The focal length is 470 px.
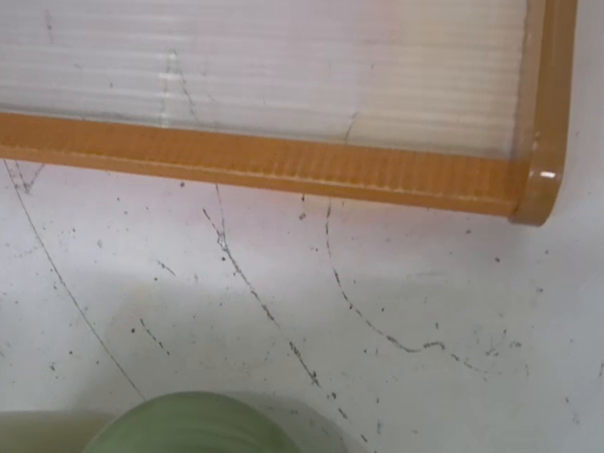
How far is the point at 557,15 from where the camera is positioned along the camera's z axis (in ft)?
0.560

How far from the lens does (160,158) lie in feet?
0.680

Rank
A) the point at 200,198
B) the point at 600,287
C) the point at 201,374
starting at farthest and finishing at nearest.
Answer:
the point at 200,198 → the point at 201,374 → the point at 600,287

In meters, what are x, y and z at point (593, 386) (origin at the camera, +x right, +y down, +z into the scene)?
(0.109, 0.056, 0.167)

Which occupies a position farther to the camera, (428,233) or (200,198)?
(200,198)

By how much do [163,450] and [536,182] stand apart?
0.137 meters

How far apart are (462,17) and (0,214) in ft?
0.797

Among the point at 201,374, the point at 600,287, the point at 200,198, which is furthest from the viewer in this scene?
the point at 200,198

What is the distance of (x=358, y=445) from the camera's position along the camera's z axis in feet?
0.583

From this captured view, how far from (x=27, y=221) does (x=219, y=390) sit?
0.130m

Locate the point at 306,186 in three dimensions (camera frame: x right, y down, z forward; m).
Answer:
(0.002, -0.014, 0.191)

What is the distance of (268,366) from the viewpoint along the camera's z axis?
19.5 centimetres

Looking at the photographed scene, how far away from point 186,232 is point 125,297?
0.129 ft

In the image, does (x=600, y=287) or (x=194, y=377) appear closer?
(x=600, y=287)

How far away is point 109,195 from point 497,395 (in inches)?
7.67

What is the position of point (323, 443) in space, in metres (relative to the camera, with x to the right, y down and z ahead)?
(0.009, 0.081, 0.181)

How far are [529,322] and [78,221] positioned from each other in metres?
0.209

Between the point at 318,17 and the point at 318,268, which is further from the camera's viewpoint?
the point at 318,17

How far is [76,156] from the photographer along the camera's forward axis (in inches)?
8.59

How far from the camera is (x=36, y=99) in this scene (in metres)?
0.262

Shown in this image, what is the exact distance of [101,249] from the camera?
0.229 metres

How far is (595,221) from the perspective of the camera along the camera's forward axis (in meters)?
0.185

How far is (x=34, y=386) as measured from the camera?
215 millimetres
